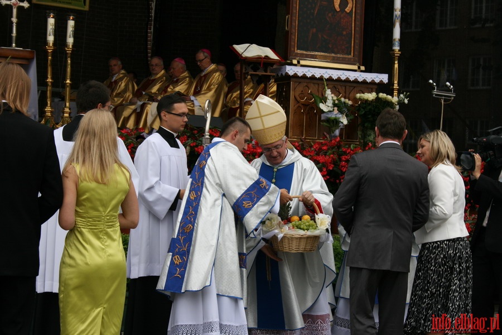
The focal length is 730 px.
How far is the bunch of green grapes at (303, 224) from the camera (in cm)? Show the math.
Opposite edges: (291, 225), (316, 225)
Real size: about 16.9 cm
Apparent size = 316 - 291 = 25 px
Depth = focal length * real size / apparent size = 730 * 16.9 / 25 = 493.5 cm
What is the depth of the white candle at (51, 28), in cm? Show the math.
Opposite edges: (50, 15), (49, 43)
Real size: about 32.8 cm
Apparent size = sqrt((50 - 49)^2 + (43 - 15)^2) = 28 px
Depth = focal length * real size / apparent size = 730 * 32.8 / 28 = 855.1 cm
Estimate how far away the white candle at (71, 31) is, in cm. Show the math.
Opposite edges: (71, 19), (69, 46)
Real size: about 31.6 cm
Apparent size = sqrt((71 - 69)^2 + (46 - 19)^2) = 27 px
Depth = focal length * real size / apparent size = 730 * 31.6 / 27 = 854.4 cm
